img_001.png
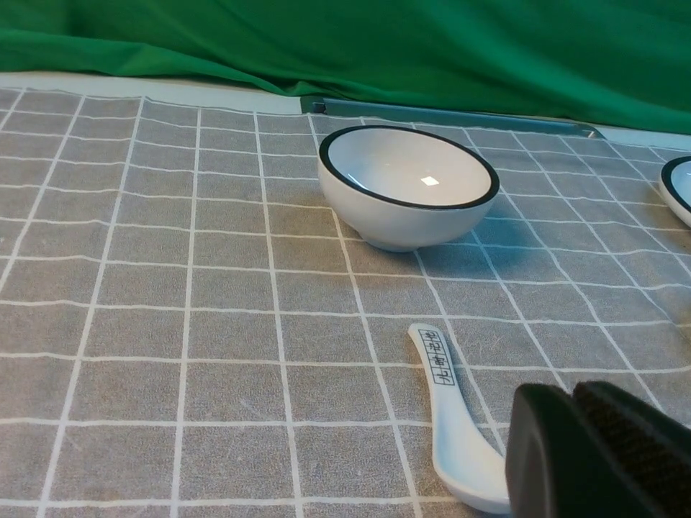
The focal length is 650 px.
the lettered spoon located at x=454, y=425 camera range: 0.296 m
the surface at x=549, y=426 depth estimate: 0.100 m
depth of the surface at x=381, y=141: 0.446 m
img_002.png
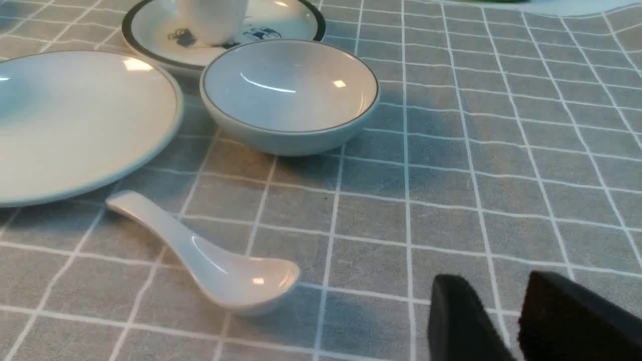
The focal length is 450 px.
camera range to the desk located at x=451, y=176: 0.336 m
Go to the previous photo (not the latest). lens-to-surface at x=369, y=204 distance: 0.370 m
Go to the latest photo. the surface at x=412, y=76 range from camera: 0.436 m
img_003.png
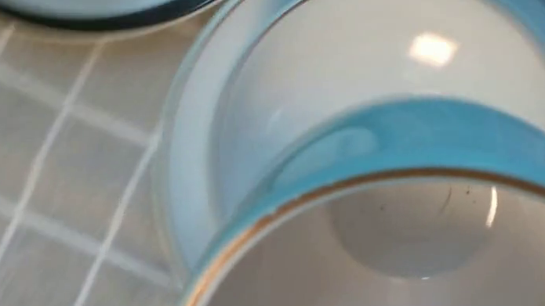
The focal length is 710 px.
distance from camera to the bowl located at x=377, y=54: 0.274 m
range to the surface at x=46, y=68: 0.299 m
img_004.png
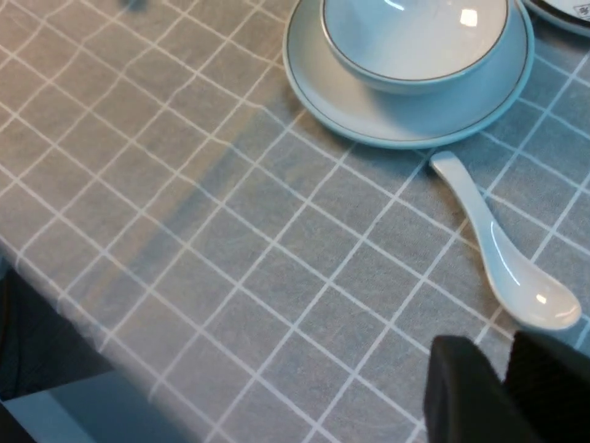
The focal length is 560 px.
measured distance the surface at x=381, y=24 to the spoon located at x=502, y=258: 0.182 m
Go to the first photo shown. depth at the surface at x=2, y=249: 0.350 m
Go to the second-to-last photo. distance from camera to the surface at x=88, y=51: 0.297 m
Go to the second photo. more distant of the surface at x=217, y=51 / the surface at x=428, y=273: the surface at x=217, y=51
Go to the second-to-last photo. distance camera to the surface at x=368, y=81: 0.275 m
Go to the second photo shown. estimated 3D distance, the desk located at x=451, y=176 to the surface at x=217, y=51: 0.250 m
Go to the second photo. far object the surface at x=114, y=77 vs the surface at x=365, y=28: the surface at x=365, y=28
